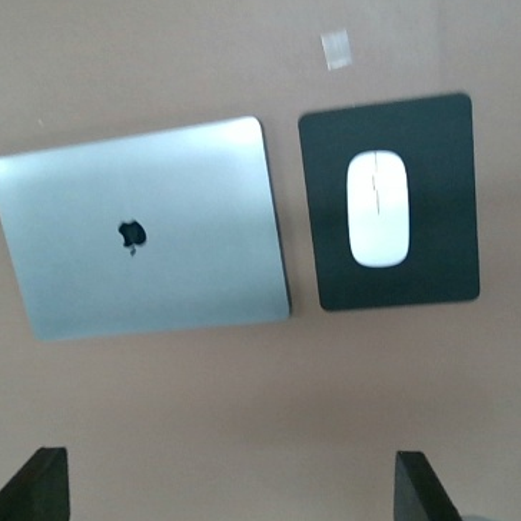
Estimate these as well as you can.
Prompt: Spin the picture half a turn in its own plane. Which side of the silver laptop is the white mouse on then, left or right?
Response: Left

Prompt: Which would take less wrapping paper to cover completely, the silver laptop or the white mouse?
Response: The white mouse

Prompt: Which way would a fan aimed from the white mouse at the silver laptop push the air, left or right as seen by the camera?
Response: Left

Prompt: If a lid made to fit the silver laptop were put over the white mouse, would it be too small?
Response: No

